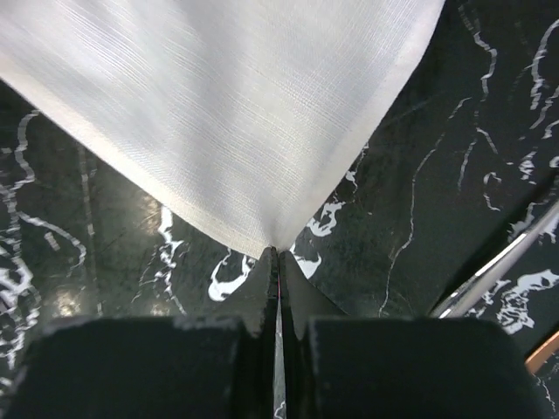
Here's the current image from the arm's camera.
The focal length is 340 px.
From where the picture was taken, point <528, 127> is about 162 mm away.
Taking depth into account, point <506, 59> and point <106, 246> are 220 mm apart.
The extra depth of point <106, 246> over point <210, 371> is 159 mm.
The distance between the lens and point <84, 171> is 172 mm.
The distance from the camera to point <418, 25> comes out to 141 mm.
Measured from the camera, the farther of point <506, 59> and point <103, 211> is point <103, 211>.
